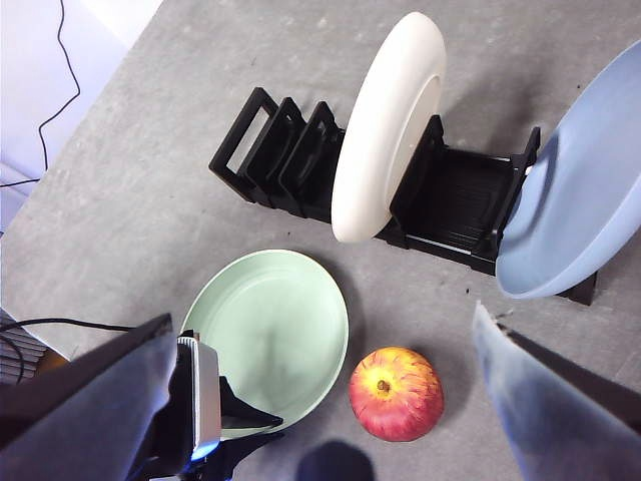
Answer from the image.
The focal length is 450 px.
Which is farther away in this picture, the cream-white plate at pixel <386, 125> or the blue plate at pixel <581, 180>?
the blue plate
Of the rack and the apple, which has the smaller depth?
the apple
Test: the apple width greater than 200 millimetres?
nope
